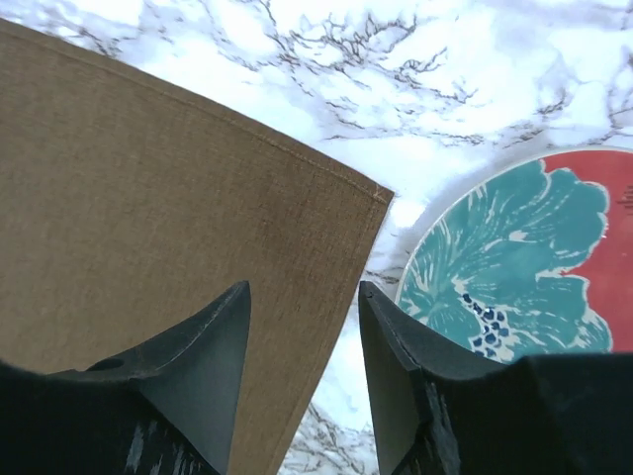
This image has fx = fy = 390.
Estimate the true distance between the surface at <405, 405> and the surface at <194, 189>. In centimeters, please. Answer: Close to 23.7 centimeters.
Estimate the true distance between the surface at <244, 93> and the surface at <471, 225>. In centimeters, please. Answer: Close to 17.0 centimeters.
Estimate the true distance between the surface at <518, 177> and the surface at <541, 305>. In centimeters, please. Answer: Close to 8.5 centimeters.
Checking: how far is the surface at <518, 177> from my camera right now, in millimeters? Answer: Close to 222 millimeters.
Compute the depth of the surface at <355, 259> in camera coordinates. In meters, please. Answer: Maybe 0.266 meters.
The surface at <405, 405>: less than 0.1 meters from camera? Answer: Yes.
